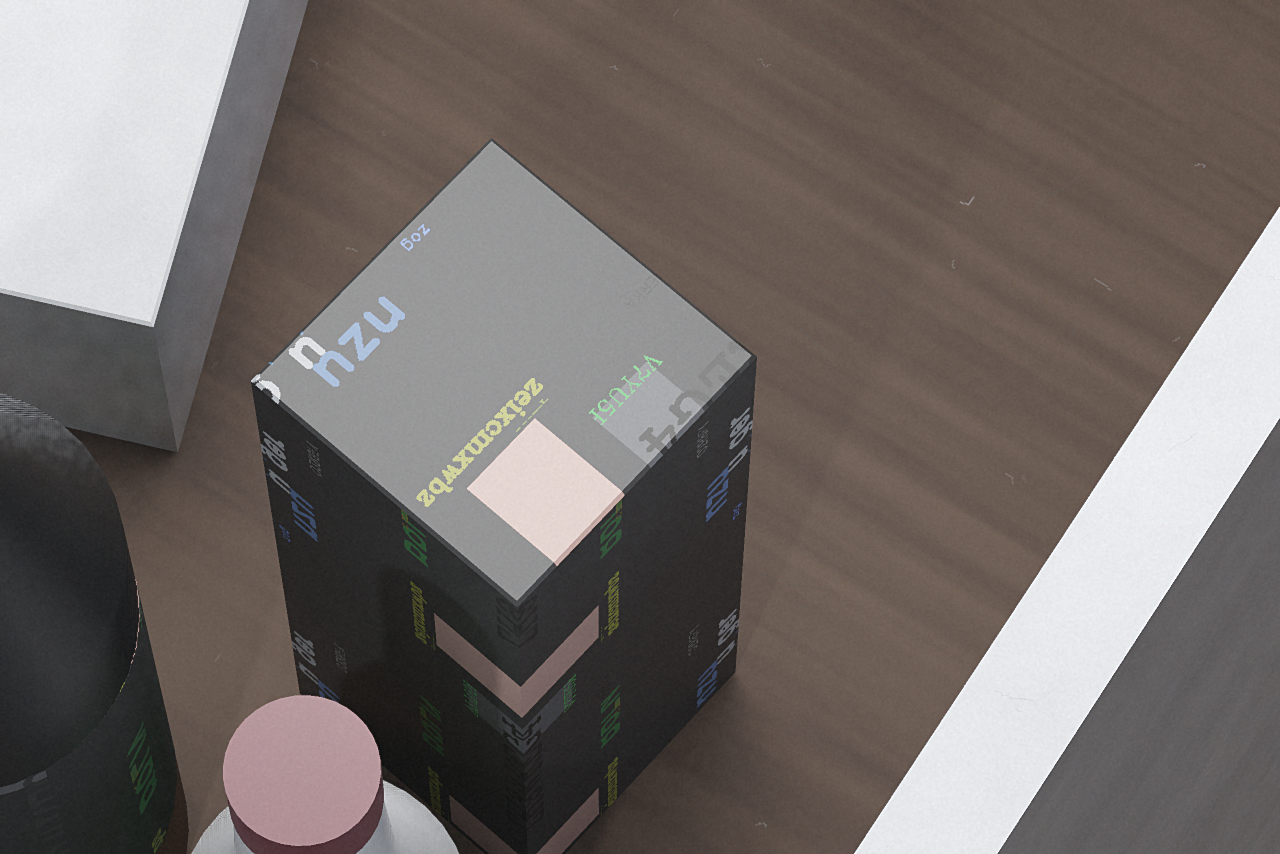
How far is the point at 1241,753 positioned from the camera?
1.296 metres

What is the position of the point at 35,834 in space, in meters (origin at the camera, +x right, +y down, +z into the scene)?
(-0.127, 0.086, 1.189)

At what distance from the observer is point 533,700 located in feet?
3.873

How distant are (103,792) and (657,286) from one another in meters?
0.166

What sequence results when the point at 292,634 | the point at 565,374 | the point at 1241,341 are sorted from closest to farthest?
the point at 1241,341, the point at 565,374, the point at 292,634

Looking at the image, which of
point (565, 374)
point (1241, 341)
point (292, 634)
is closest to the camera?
point (1241, 341)

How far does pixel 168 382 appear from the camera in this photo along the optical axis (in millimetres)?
1305

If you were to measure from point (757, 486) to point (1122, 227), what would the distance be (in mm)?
111

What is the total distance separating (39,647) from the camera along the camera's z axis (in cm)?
111.3

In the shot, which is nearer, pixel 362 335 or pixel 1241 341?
pixel 1241 341

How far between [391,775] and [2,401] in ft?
0.701

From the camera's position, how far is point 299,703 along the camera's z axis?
3.529 ft

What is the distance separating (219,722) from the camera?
131.7cm

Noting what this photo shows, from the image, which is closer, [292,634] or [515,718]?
[515,718]

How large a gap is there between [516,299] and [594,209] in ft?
0.742

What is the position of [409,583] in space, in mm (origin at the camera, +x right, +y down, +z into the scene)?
(-48, 32, 1166)

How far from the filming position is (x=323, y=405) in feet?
3.715

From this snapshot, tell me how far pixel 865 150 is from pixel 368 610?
0.224 m

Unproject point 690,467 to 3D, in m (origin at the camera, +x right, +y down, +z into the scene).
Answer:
(0.010, 0.008, 1.155)

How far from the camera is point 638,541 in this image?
1161mm

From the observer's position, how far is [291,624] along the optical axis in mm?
1271

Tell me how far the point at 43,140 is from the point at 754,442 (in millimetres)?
187

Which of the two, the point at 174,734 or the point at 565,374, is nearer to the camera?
the point at 565,374
